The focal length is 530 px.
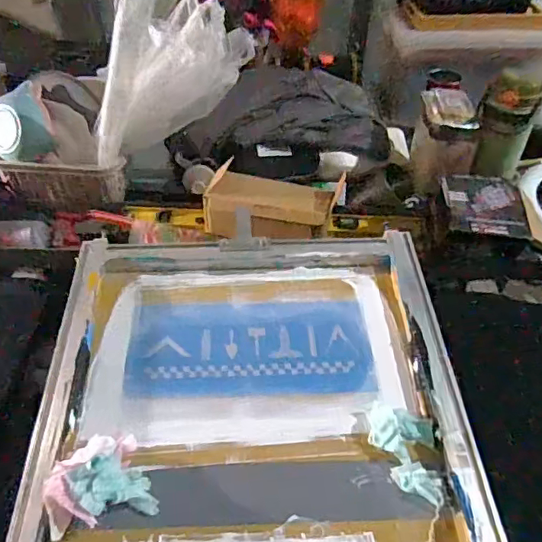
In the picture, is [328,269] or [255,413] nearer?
[255,413]

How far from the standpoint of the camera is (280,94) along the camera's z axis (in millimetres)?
1114

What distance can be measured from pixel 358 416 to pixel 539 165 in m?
0.715

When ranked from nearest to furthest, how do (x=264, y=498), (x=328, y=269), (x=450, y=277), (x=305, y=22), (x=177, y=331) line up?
(x=264, y=498) → (x=177, y=331) → (x=328, y=269) → (x=450, y=277) → (x=305, y=22)

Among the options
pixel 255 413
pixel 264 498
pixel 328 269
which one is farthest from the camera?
pixel 328 269

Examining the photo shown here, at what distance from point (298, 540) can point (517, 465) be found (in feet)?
1.671

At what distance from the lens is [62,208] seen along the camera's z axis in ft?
3.422

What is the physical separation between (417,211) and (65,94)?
2.441 feet

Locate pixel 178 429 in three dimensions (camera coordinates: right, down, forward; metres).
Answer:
(-0.119, 0.203, 0.665)

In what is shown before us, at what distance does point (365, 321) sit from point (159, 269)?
0.327m

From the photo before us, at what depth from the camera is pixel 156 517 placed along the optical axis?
59.4cm

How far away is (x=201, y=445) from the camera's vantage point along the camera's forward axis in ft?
2.162

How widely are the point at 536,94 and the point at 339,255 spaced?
0.477m

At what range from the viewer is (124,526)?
58.0 cm

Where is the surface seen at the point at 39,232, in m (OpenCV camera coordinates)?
(-0.461, -0.077, 1.023)

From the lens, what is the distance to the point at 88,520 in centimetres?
56.7

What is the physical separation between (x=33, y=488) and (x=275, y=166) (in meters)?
0.761

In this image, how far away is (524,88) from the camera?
3.178 feet

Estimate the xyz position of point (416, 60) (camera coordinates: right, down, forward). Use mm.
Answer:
(346, -502, 1280)

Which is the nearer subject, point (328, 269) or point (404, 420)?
point (404, 420)

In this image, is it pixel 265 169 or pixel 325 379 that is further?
pixel 265 169

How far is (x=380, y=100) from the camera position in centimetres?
138.0

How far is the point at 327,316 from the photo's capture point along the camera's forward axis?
0.785m
